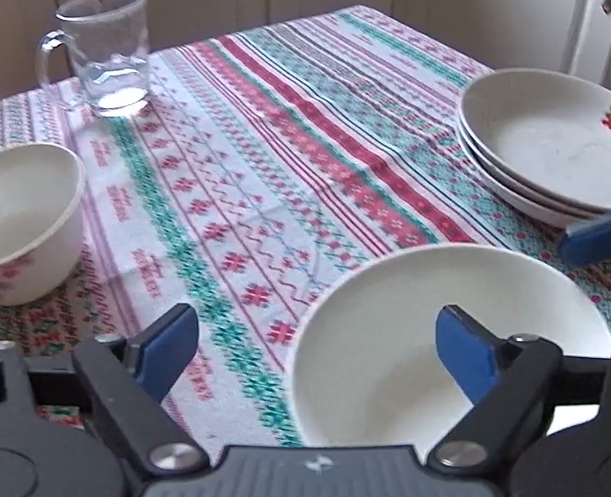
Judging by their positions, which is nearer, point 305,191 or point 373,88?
point 305,191

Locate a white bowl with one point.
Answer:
[390, 347]

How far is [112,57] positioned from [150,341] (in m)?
0.32

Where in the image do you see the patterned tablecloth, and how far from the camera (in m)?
[272, 164], 0.348 m

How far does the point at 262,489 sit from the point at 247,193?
279 millimetres

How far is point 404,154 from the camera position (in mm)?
352

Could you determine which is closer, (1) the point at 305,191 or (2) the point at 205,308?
(2) the point at 205,308

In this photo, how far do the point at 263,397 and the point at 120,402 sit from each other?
0.489ft

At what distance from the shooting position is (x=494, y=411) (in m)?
0.07

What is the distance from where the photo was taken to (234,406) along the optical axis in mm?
217

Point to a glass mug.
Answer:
(108, 59)

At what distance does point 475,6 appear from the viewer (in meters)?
0.95

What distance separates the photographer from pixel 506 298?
18.6 centimetres

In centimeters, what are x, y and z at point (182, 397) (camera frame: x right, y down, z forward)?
(-5.8, 7.1, 22.0)

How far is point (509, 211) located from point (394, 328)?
6.73 inches

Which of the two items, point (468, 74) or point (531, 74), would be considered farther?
point (468, 74)

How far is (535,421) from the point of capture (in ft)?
0.24

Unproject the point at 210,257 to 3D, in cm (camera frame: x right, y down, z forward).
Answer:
(-5.6, 0.6, 28.2)

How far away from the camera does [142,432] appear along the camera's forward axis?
2.71 inches

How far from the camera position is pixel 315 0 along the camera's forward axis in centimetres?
106.0
